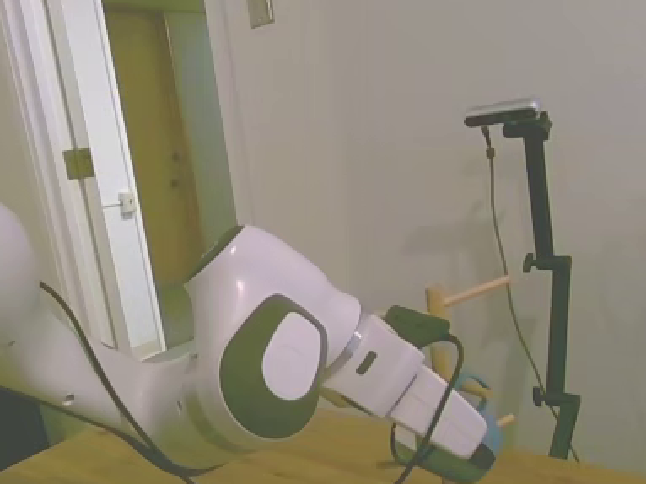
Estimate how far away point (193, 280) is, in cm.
51.7
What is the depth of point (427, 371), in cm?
52.0
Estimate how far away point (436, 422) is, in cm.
51.3
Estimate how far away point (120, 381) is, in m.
0.54
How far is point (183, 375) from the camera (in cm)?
50.0
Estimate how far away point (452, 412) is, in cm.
51.5
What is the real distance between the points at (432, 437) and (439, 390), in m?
0.04
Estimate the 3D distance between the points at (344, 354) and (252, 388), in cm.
11.0
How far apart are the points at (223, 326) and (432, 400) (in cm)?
17.1
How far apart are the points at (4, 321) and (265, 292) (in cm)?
18.8
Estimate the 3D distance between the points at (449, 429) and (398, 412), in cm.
4.1
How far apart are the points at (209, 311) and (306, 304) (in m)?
0.08
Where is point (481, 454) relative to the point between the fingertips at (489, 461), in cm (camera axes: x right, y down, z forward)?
-1.3, -1.0, -1.7
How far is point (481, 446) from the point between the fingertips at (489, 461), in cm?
3.1
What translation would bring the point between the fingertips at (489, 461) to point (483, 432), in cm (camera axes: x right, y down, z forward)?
-4.4, -5.2, -12.7
